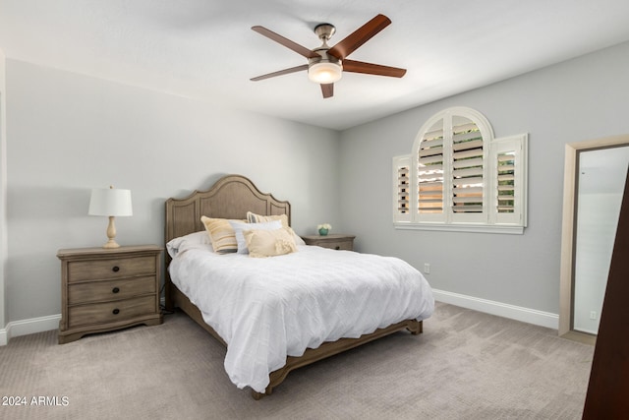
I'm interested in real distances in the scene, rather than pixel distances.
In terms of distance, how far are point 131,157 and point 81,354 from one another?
2.04 meters

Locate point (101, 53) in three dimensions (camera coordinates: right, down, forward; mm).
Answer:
(-1904, -1398, 2883)

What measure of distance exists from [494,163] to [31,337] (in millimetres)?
4885

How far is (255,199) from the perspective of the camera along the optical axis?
448cm

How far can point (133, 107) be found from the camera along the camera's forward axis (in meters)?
3.64

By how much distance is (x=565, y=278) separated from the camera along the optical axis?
118 inches

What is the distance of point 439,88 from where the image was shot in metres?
3.65

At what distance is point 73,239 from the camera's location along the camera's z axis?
130 inches

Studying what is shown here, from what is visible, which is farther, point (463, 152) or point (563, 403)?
point (463, 152)

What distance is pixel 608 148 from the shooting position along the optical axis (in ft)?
9.21

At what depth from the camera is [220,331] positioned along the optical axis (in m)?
2.34

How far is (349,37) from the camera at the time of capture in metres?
2.11

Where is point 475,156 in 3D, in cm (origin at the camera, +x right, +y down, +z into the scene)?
(184, -61, 369)

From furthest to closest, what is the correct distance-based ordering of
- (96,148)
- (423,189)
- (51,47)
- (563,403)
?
(423,189)
(96,148)
(51,47)
(563,403)

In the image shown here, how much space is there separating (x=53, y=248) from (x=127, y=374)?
5.74ft

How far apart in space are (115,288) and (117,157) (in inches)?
56.3

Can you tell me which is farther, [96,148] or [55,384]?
[96,148]

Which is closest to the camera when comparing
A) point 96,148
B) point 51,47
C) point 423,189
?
point 51,47

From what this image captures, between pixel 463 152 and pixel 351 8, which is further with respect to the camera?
pixel 463 152

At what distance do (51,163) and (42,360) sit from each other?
1837mm

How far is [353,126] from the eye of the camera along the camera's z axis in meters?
5.30

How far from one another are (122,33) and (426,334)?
11.9 feet

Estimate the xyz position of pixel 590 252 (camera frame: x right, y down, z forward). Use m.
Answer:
(2.48, 0.38, 2.89)
